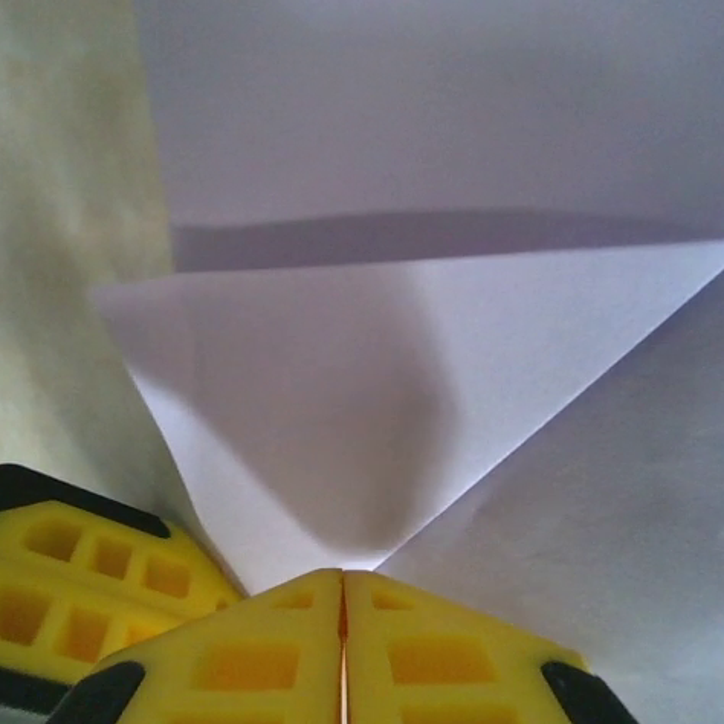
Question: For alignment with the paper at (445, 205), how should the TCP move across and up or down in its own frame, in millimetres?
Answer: 13 millimetres to the right, 58 millimetres up

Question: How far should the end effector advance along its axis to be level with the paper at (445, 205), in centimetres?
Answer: 1.0 centimetres

